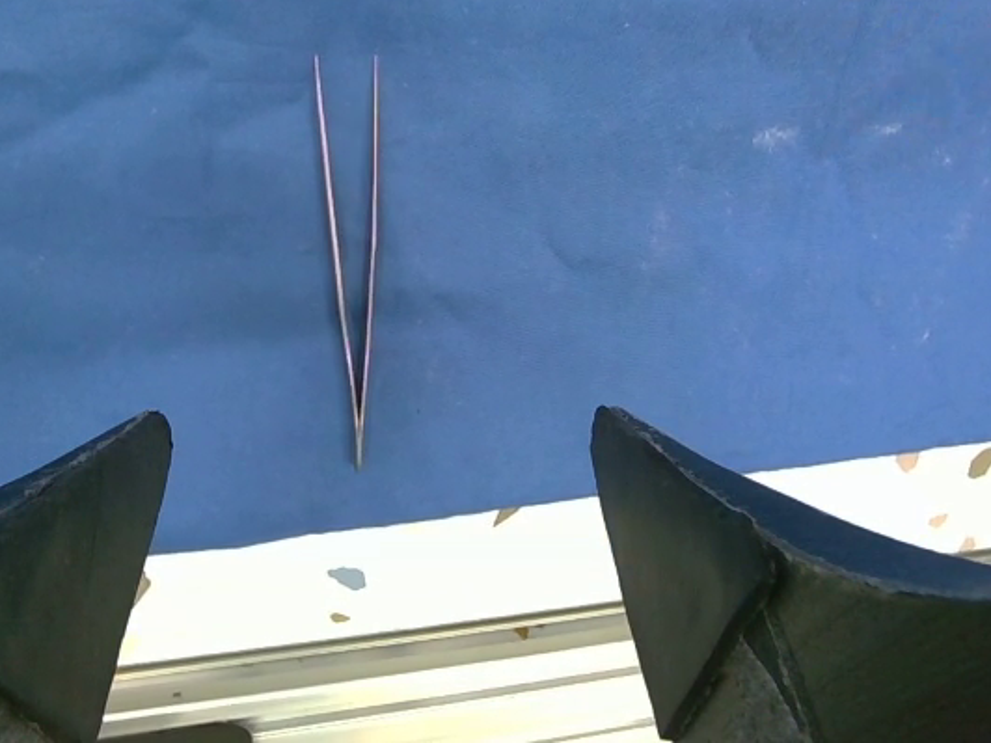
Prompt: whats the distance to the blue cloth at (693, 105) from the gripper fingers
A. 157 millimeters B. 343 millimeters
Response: A

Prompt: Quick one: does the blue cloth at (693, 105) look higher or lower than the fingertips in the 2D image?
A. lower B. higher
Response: B

